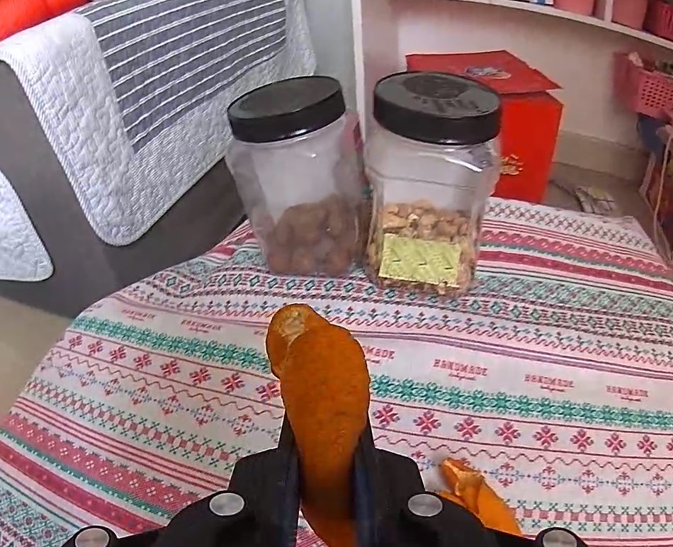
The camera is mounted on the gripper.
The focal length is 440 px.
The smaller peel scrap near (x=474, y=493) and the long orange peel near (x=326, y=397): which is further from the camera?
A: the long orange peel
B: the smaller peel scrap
B
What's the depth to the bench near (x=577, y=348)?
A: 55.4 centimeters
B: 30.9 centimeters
B
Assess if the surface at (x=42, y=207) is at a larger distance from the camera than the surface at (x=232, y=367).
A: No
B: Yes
B
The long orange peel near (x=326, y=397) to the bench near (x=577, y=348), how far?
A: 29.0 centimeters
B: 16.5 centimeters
A
